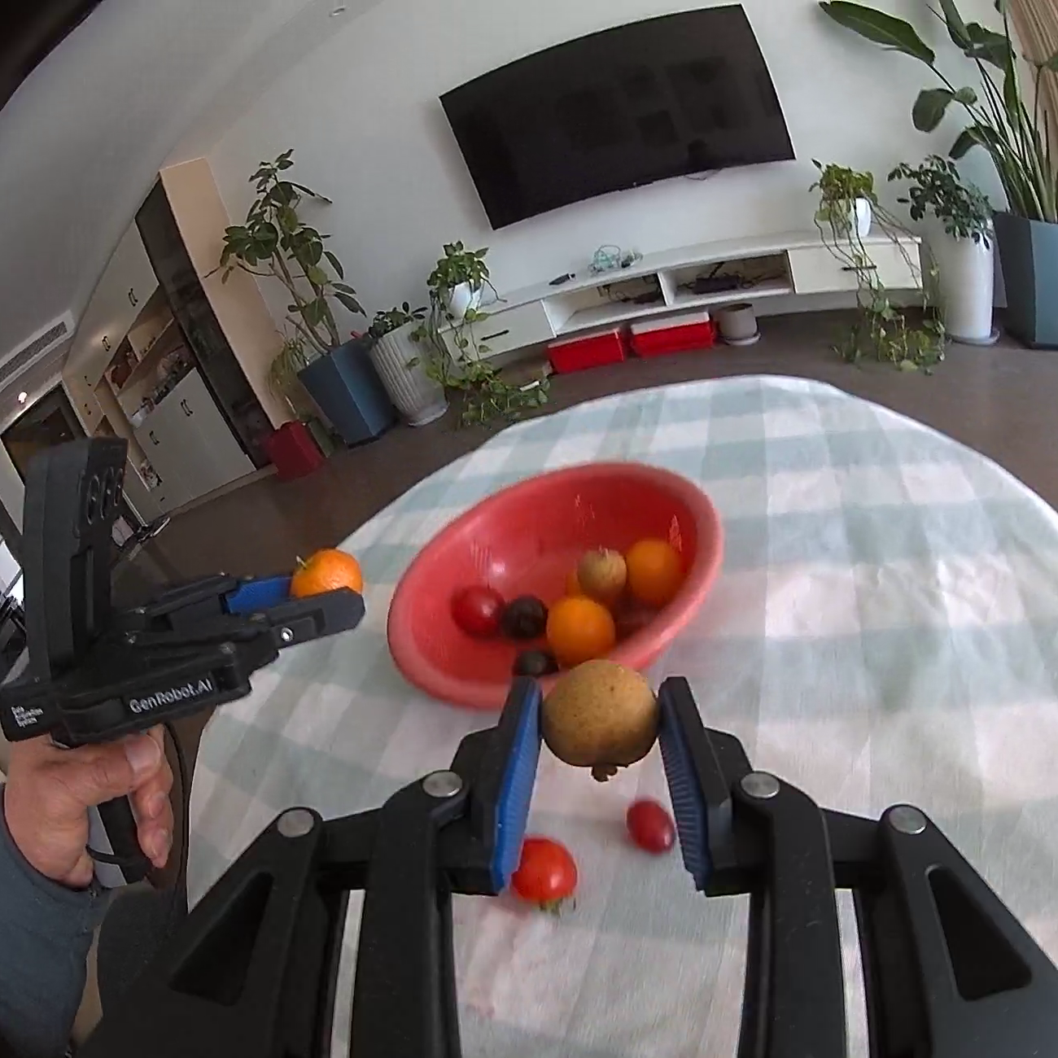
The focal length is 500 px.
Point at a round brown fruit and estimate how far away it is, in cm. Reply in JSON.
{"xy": [600, 724], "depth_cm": 11.0}
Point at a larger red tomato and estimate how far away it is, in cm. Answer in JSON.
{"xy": [545, 869], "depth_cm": 17.3}
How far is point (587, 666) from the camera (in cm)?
12.1
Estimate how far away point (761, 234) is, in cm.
168.0
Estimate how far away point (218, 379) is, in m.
2.440
